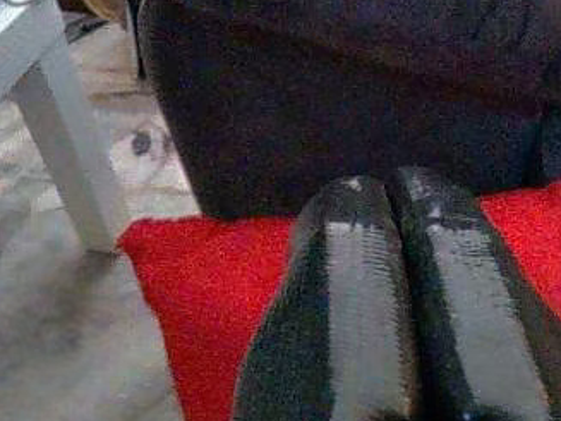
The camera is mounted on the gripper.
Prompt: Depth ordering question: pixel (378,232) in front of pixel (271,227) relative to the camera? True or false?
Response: True.

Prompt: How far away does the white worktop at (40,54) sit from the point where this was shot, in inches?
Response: Around 24.5 inches.

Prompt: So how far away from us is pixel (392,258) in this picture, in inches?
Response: Around 2.8 inches.

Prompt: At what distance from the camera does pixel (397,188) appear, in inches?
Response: Around 3.3 inches.

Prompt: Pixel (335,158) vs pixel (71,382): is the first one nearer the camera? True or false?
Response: True.

